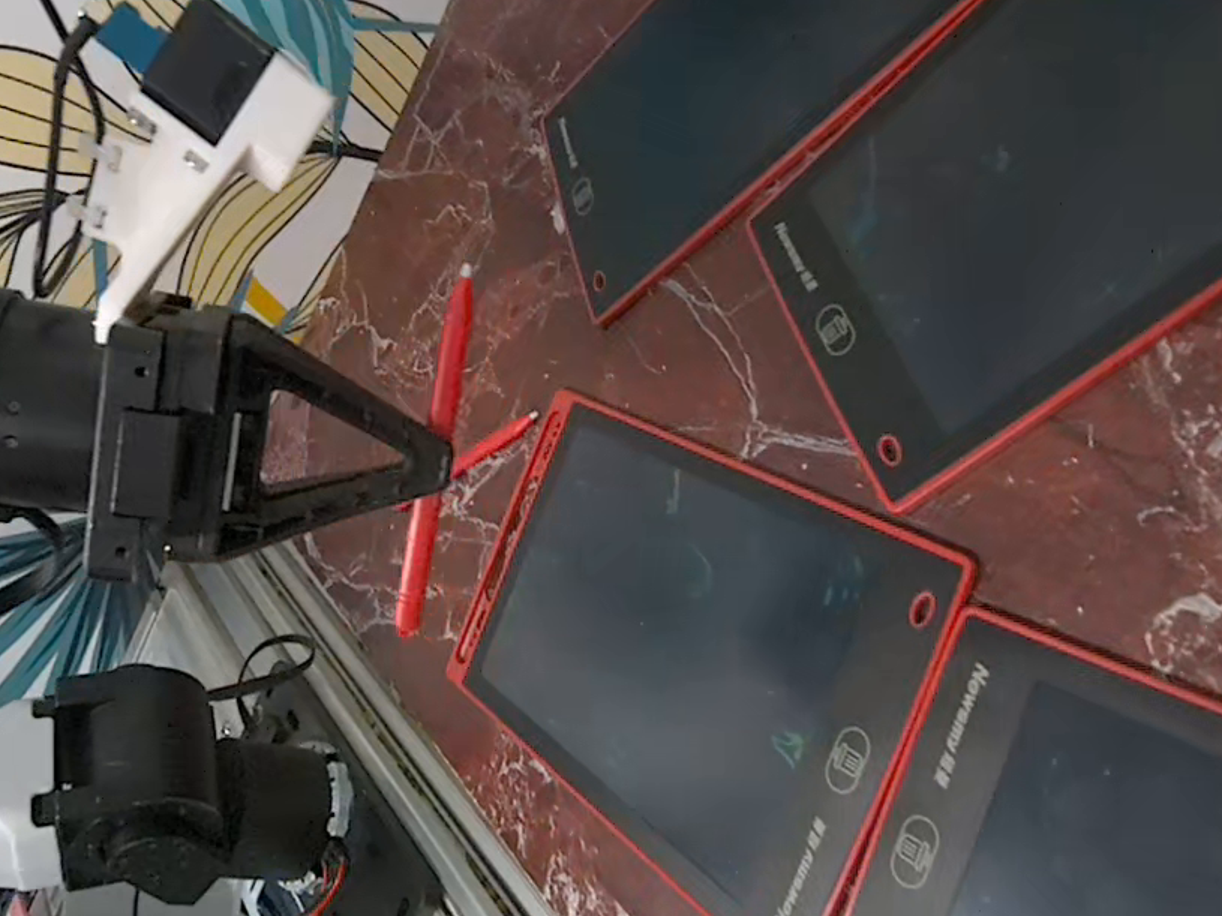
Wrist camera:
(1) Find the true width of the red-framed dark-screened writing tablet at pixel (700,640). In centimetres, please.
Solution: roughly 14.2 cm
